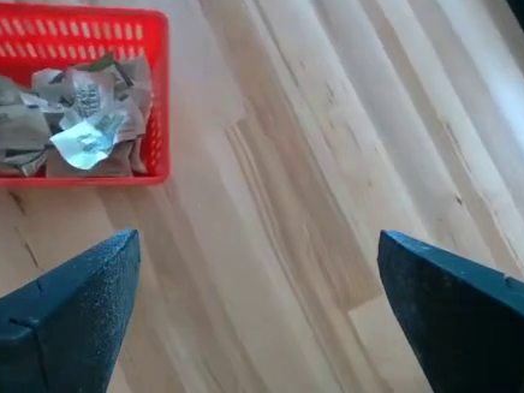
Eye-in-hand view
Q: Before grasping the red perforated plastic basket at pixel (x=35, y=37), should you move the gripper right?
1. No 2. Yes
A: 1
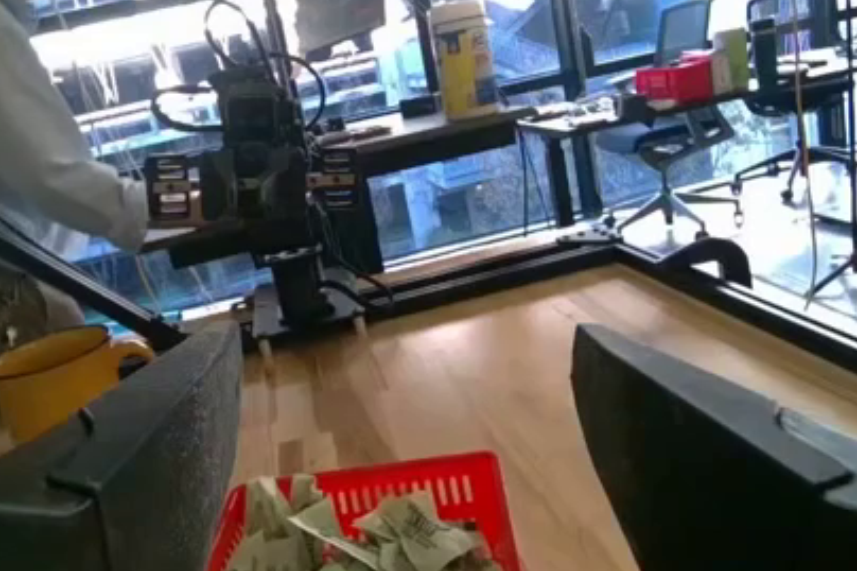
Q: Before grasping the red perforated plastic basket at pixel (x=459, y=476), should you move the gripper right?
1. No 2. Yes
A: 2
